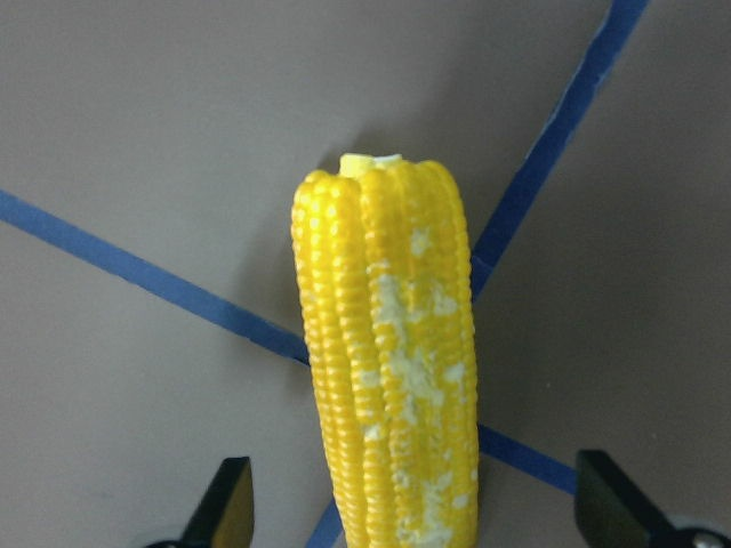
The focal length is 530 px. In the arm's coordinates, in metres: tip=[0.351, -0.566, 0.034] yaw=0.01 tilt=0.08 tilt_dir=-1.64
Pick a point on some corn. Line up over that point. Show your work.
Corn: pixel (379, 228)
Going straight down, the gripper lands at: (409, 465)
Error right in the image ≈ -0.008 m
Error up in the image ≈ 0.073 m
Image right, in the arm's axes = (cos(yaw), sin(yaw)) = (cos(0.01), sin(0.01)) = (1.000, 0.010)
Image up, in the arm's axes = (-sin(yaw), cos(yaw)) = (-0.010, 1.000)
Move = error right × image right + error up × image up = -0.008 × (1.000, 0.010) + 0.073 × (-0.010, 1.000) = (-0.009, 0.073) m
Goal = tip + move = (0.351, -0.566) + (-0.009, 0.073) = (0.342, -0.493) m
Length of the move = √((-0.009)² + 0.073²) = 0.074 m
Lined up before moving (within 0.02 m)? 0.074 ≥ 0.02, so no
